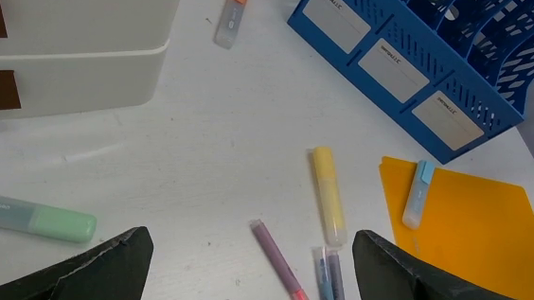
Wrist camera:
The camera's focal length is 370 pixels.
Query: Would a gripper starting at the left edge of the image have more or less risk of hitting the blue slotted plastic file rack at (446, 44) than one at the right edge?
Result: less
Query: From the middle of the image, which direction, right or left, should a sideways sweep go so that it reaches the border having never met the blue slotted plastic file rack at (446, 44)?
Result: left
